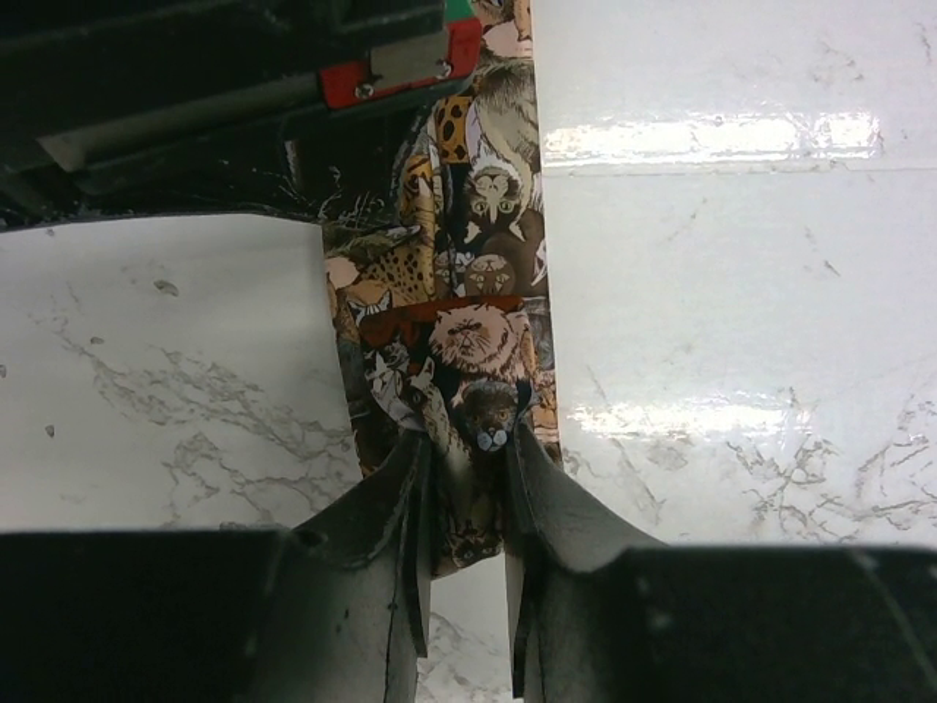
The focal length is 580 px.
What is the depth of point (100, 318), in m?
0.170
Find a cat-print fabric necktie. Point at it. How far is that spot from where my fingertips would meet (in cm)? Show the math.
Where the fingertips would meet: at (470, 426), depth ≈ 14.9 cm
Cat-print fabric necktie: at (476, 330), depth ≈ 12.9 cm
Forward = object depth − fingertip depth = 12.9 − 14.9 = -2.0 cm
Right of the fingertips ≈ 0.2 cm
Down from the fingertips ≈ -2.4 cm
Total distance = √(forward² + right² + down²) = √((-2.0)² + 0.2² + (-2.4)²) = 3.1 cm
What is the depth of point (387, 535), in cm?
7.4
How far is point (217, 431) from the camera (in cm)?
17.4
